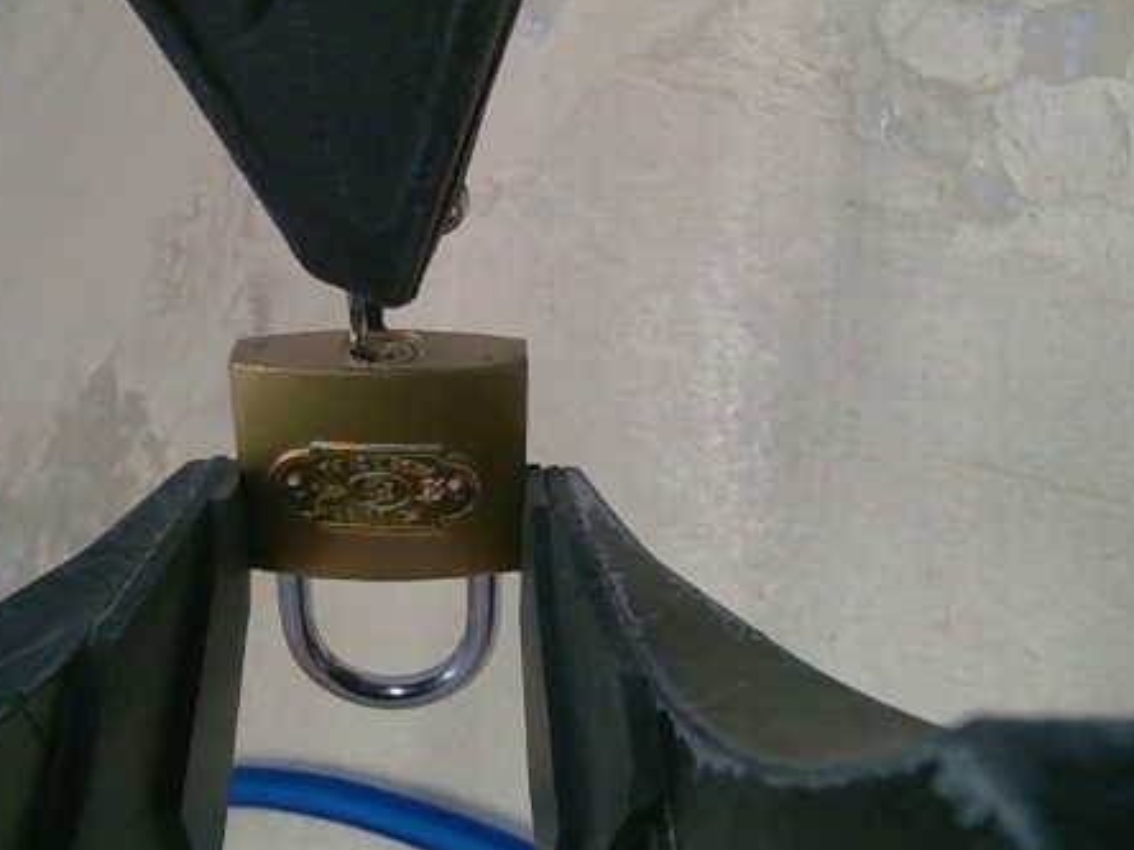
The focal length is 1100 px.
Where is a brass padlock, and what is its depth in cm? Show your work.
Position in the image: (381, 414)
Endpoints: (238, 454), (524, 454)
Span in pixels = 524 − 238 = 286 px
Actual span ≈ 3.5 cm
Distance = focal length × actual span / span in pixels = 1100 × 3.5 / 286 = 13.5 cm
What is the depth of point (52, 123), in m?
0.552
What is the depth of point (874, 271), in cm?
28.2
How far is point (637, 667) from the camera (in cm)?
8.0
